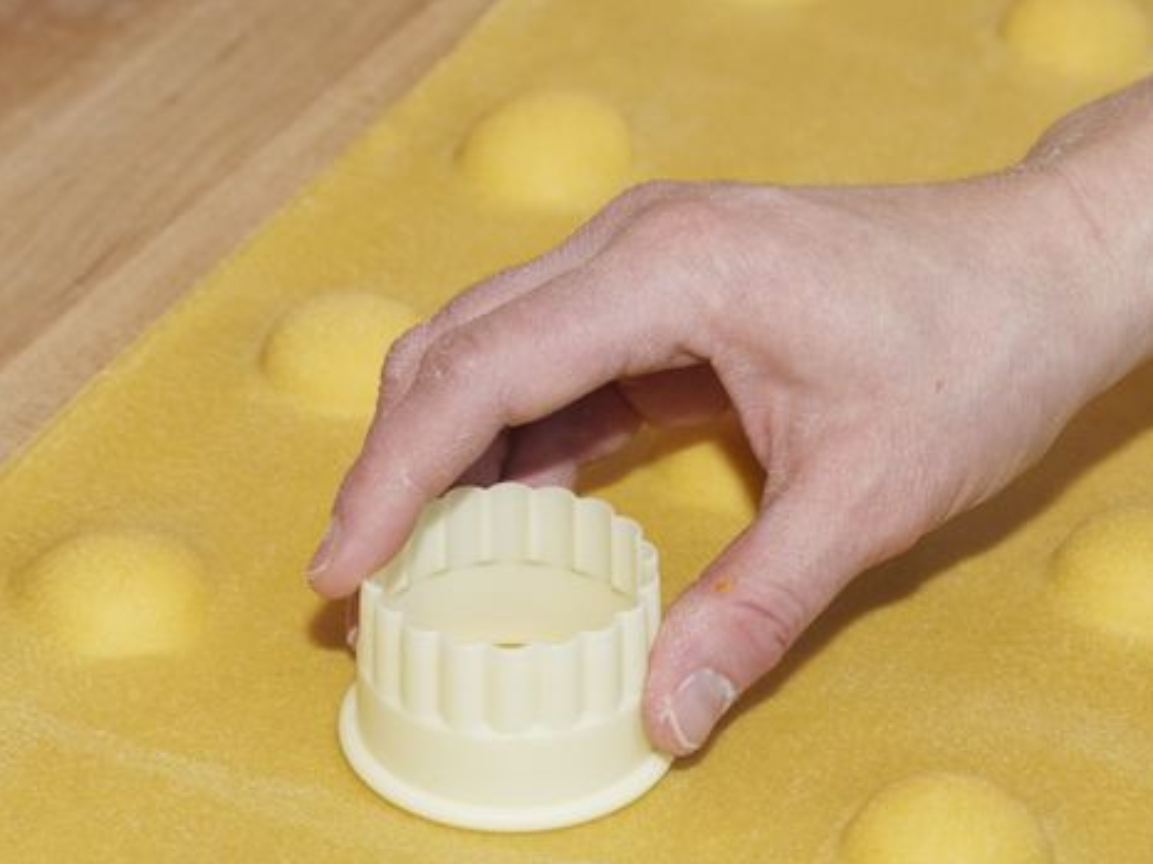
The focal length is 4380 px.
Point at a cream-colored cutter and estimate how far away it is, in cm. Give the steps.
Position in the image: (508, 662)
Edge pixels: (458, 825), (560, 488)
Apparent size = sqrt((560 - 458)^2 + (825 - 488)^2) = 352 px
True size ≈ 6.3 cm
Distance from the camera = focal length * true size / apparent size = 4380 * 6.3 / 352 = 78.4 cm
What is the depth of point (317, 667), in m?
0.819
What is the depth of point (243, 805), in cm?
78.8
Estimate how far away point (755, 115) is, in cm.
97.3
